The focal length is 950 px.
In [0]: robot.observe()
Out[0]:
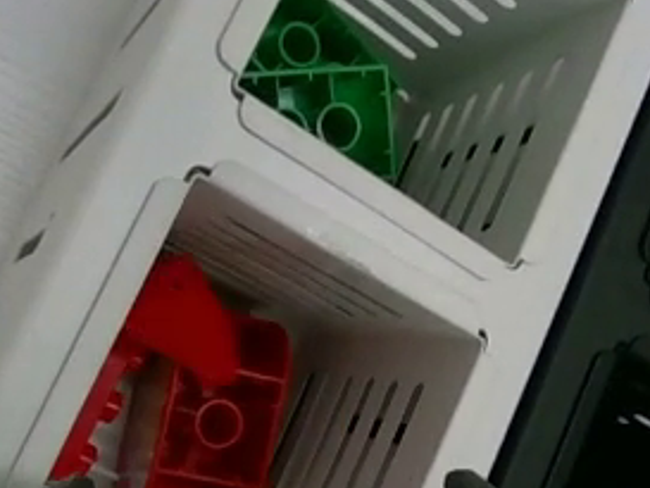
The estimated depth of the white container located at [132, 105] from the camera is seven inches.
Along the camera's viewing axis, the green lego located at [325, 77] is ten inches out.
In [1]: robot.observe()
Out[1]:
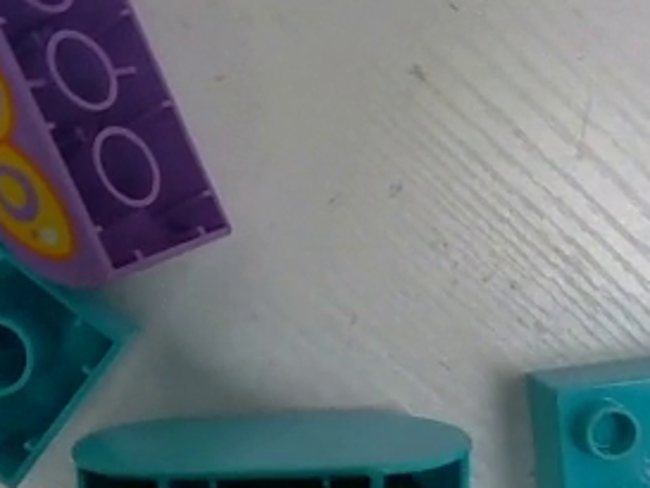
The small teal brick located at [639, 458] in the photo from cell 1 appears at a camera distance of six inches.
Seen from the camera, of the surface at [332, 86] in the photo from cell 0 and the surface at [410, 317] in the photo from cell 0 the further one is the surface at [332, 86] in the photo from cell 0.
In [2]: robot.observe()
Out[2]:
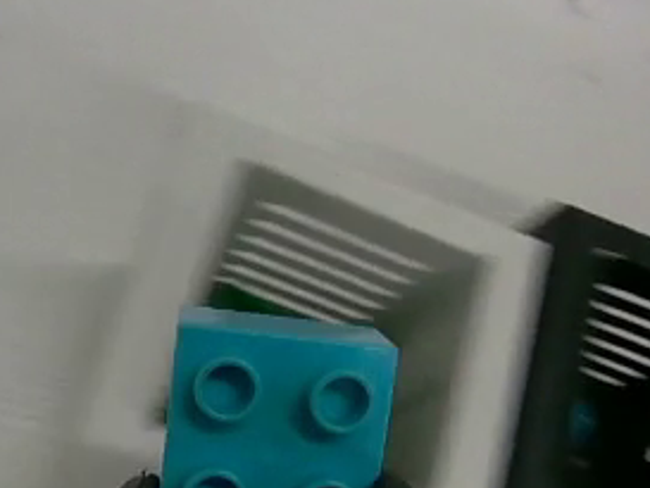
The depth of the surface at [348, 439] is five inches.
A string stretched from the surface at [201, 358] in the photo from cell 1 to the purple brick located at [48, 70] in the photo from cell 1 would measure two inches.
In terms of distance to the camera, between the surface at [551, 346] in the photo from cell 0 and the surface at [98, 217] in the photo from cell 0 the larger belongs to the surface at [551, 346] in the photo from cell 0.
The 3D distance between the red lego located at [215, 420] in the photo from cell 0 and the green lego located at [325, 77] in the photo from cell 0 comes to four inches.
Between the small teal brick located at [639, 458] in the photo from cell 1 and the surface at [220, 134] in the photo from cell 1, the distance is four inches.
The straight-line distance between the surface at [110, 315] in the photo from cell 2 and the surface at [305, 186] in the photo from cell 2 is five inches.
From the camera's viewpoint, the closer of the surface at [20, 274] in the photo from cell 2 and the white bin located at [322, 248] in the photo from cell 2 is the white bin located at [322, 248] in the photo from cell 2.
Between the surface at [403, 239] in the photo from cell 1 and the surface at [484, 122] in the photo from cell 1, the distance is one inch.
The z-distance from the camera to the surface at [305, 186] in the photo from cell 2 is ten inches.
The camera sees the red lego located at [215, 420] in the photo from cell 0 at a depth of ten inches.
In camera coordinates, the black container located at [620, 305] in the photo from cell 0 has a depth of nine inches.
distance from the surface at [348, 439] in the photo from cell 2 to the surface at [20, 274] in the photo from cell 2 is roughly ten inches
